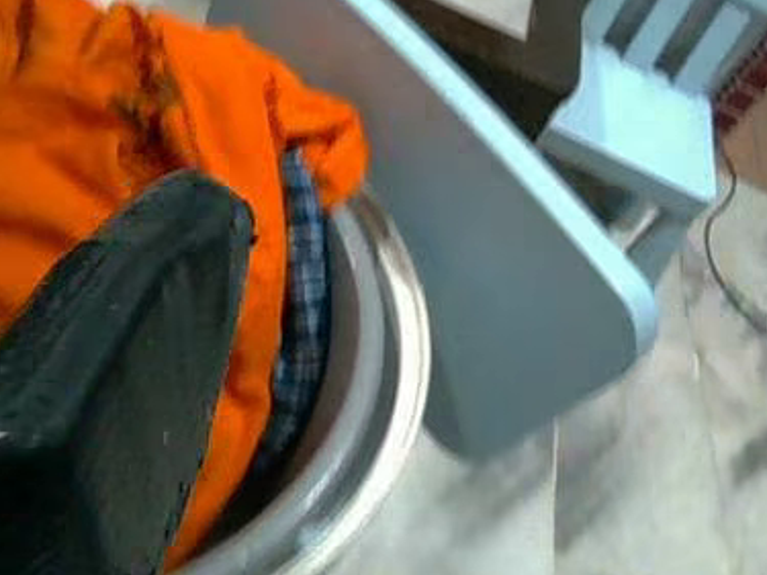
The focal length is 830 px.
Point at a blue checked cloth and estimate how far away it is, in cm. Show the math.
Position in the image: (305, 312)
Edges: (283, 458), (312, 180)
Size in the image = sqrt((312 - 283)**2 + (458 - 180)**2) = 280 px
True size ~ 15.2 cm
Distance from the camera = focal length * true size / size in the image = 830 * 15.2 / 280 = 45.1 cm
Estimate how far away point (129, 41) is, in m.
0.46
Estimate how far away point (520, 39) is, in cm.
94.3
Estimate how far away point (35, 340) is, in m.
0.06
